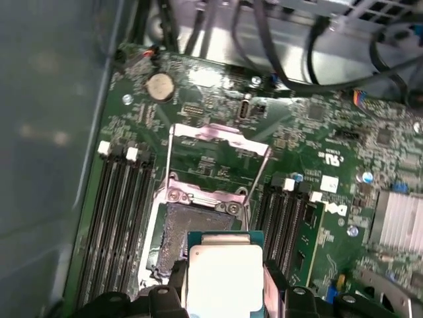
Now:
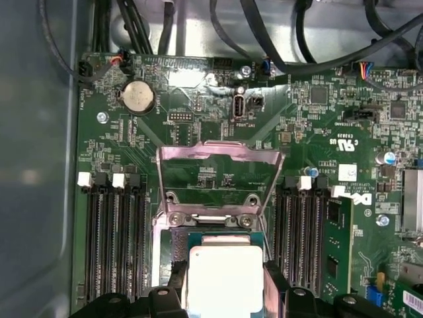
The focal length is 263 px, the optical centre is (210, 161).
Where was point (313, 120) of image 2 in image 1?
[307, 133]
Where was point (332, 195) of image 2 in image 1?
[310, 199]
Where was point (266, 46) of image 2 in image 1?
[274, 62]
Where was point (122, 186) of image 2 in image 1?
[134, 159]
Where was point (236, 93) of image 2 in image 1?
[244, 98]
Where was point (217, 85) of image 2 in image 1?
[229, 89]
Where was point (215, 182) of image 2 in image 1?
[212, 171]
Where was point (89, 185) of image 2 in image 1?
[107, 153]
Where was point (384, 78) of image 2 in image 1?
[377, 107]
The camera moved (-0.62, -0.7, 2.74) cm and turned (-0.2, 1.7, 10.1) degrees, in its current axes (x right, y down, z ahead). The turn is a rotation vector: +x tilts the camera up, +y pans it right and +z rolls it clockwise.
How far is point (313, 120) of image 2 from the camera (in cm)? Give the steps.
In image 1: (307, 133)
Lens distortion: small
Without the rotation = (307, 133) rotated by (0.2, -1.7, -10.1) degrees = (292, 117)
Disparity in x = 292 - 313 = -21 px
Pixels from centre = 292 - 210 = 82 px
Depth = (focal length * move right - pixels from centre * move ahead) / disparity = (263 * (-0.62) - 82 * 2.74) / (-21) = (-163.06 - 224.68) / (-21) = -387.74 / (-21) = 18.5 cm
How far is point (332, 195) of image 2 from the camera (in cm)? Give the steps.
In image 1: (310, 199)
Lens distortion: small
Without the rotation = (310, 199) rotated by (0.2, -1.7, -10.1) degrees = (306, 180)
Disparity in x = 306 - 332 = -26 px
Pixels from centre = 306 - 210 = 96 px
Depth = (focal length * move right - pixels from centre * move ahead) / disparity = (263 * (-0.62) - 96 * 2.74) / (-26) = (-163.06 - 263.04) / (-26) = -426.1 / (-26) = 16.4 cm
